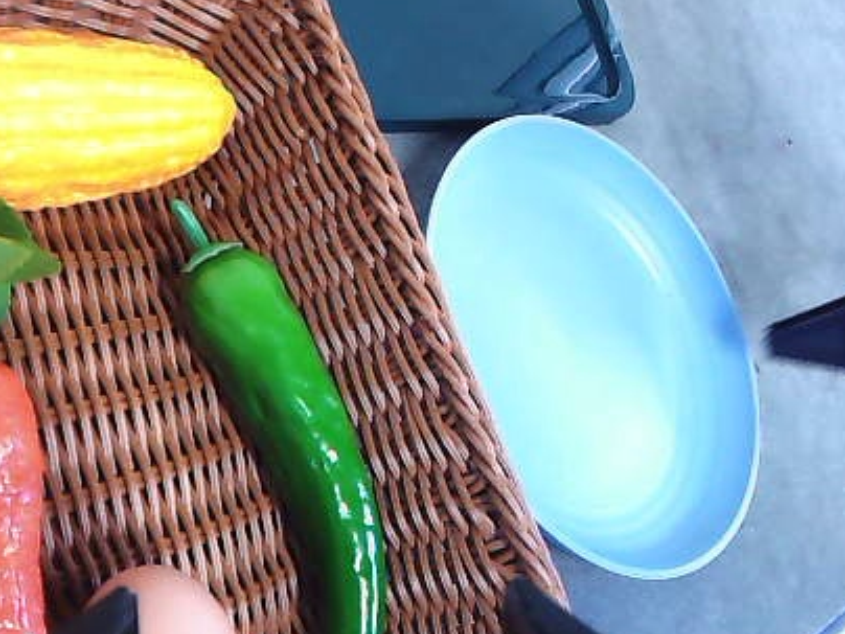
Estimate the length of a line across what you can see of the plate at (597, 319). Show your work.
Physical size ≈ 20.7 cm
Edge pixels: (516, 117), (697, 567)
Size in the image = √((697 − 516)² + (567 − 117)²) = 485 px
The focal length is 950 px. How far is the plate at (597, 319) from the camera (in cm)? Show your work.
Distance = focal length × physical size / size in the image = 950 × 20.7 / 485 = 40.5 cm
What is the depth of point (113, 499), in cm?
27.0
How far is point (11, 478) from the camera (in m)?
0.222
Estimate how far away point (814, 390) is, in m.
0.539
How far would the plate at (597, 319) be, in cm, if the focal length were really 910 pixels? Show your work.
Distance = focal length × physical size / size in the image = 910 × 20.7 / 485 = 38.8 cm
